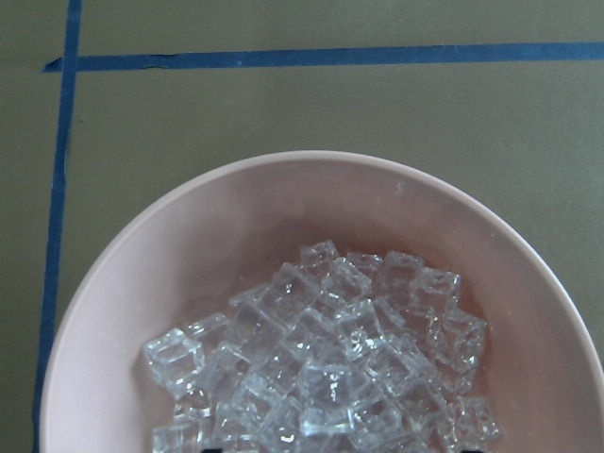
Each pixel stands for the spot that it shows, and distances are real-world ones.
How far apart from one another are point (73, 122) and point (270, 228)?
0.527 ft

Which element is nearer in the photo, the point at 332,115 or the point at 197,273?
the point at 197,273

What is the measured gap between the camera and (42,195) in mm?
281

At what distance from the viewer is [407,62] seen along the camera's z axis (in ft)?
0.84

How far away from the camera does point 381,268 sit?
0.22 meters

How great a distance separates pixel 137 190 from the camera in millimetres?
273

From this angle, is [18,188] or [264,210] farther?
[18,188]

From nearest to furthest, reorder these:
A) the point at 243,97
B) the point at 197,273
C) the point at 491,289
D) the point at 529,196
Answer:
the point at 491,289, the point at 197,273, the point at 529,196, the point at 243,97

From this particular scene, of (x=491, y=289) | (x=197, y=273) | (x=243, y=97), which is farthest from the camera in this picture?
(x=243, y=97)

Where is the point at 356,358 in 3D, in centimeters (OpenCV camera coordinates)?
(2.4, 6.0, 19.6)

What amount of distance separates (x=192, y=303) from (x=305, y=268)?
0.06m

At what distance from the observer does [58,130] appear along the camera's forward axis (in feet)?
0.93

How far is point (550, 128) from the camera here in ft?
0.80

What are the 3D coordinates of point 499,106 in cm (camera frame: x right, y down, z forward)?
(11.2, -6.8, 24.8)

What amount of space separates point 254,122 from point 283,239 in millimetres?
81

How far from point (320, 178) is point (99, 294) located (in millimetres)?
100

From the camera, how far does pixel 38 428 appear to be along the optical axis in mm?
271

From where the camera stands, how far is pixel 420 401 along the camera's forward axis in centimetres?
20.1

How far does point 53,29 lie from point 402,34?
226mm

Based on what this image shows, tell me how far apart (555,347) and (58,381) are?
0.19 m

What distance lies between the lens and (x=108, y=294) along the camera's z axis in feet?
0.59

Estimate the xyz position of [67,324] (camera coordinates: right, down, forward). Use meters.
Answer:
(-0.090, 0.038, 0.167)

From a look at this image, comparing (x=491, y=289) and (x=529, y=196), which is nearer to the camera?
(x=491, y=289)
